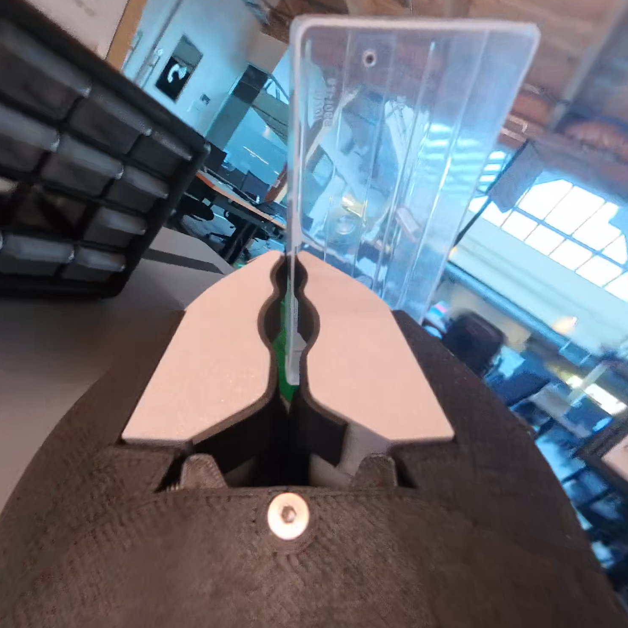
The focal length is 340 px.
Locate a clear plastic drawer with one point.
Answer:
(404,146)

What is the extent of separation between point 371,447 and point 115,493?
0.146 feet

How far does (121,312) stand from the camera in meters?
0.384

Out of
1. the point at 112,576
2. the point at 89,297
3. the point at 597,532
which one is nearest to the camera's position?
the point at 112,576

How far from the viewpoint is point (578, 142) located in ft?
11.955

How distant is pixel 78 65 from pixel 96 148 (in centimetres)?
6.7

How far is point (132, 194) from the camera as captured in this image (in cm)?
31.8

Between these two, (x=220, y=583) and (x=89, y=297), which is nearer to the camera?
(x=220, y=583)

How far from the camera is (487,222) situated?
463.9cm

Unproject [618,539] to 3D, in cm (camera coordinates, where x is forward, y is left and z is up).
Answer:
(60.2, -45.9, -33.6)

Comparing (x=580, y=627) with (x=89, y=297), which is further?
(x=89, y=297)

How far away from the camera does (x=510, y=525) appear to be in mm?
58

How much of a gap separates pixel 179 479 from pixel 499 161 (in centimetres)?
502.4

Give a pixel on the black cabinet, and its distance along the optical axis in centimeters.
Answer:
(15, 146), 21.6 centimeters

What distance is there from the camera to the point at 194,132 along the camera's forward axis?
309 mm

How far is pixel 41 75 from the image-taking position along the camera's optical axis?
19.7 centimetres

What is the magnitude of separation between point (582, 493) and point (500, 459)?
130.62 inches

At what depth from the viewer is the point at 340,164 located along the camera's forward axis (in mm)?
107

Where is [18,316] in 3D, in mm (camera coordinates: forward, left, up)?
(276, 254, 0)
